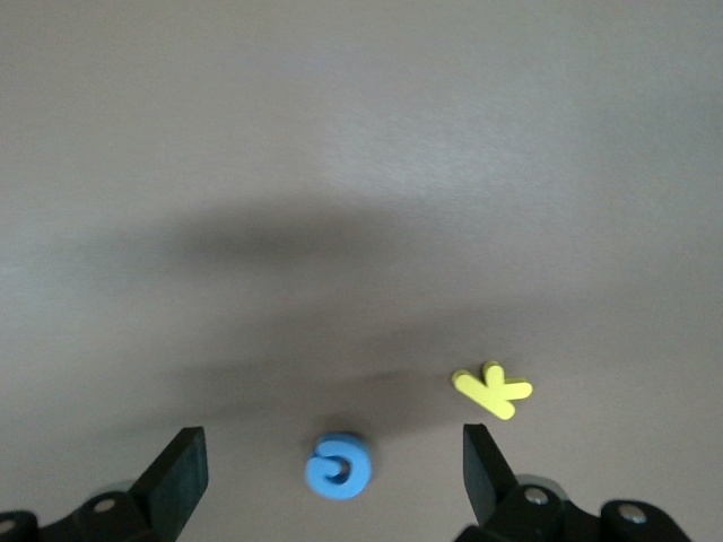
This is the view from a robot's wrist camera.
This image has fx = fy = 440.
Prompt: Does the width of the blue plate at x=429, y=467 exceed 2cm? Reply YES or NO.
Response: I don't see the blue plate anywhere in the frame.

Prompt: Set the gripper width for the letter at x=337, y=465: how wide is it? In cm, please.
Response: about 3.2cm

